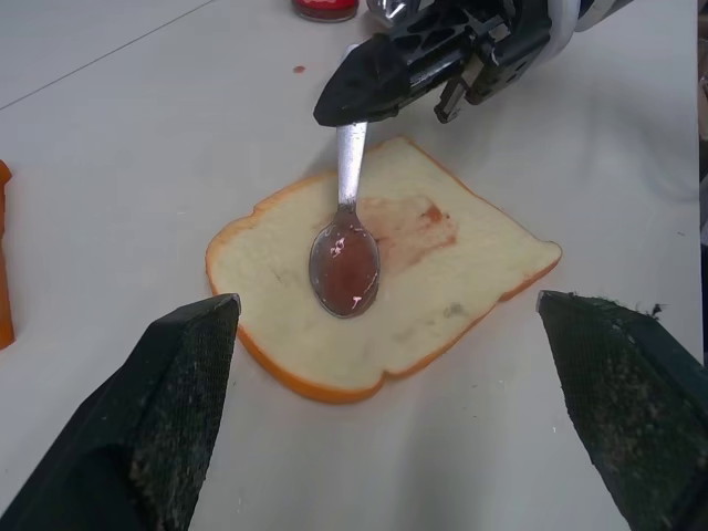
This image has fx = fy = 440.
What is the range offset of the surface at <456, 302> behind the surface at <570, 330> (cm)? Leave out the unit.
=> 9.5
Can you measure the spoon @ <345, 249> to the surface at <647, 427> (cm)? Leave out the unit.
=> 12.8
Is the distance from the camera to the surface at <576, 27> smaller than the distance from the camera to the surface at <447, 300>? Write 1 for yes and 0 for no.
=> 0
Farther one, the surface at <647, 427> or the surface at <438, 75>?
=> surface at <438, 75>
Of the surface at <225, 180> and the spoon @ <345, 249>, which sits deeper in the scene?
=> surface at <225, 180>
